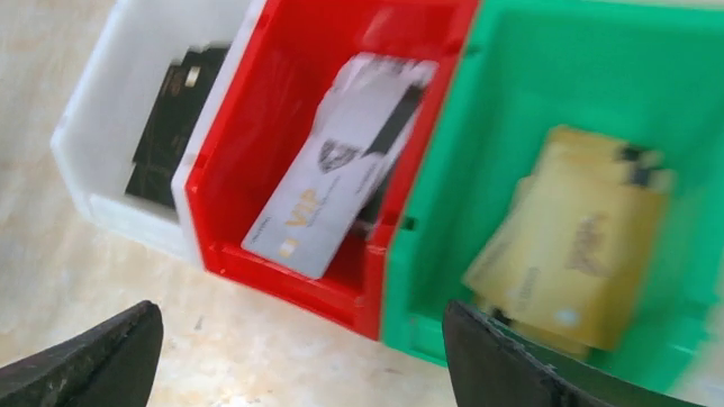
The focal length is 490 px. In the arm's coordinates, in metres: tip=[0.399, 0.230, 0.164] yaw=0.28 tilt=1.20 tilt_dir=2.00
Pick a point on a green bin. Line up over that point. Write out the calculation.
Green bin: pixel (650, 74)
Going straight down, the gripper lands at: (383, 345)
Gap right in the picture: about 0.134 m
Gap up in the picture: about 0.116 m
Picture right, in the arm's axes = (cos(yaw), sin(yaw)) = (cos(0.28), sin(0.28)) = (0.961, 0.276)
Picture up, in the arm's axes = (-sin(yaw), cos(yaw)) = (-0.276, 0.961)
Move = gap right * picture right + gap up * picture up = 0.134 * (0.961, 0.276) + 0.116 * (-0.276, 0.961) = (0.097, 0.148) m
New position = tip + move = (0.399, 0.230) + (0.097, 0.148) = (0.496, 0.378) m
Distance to move = sqrt(0.097^2 + 0.148^2) = 0.177 m
Lined up before the move (within 0.02 m)? 0.177 >= 0.02, so no
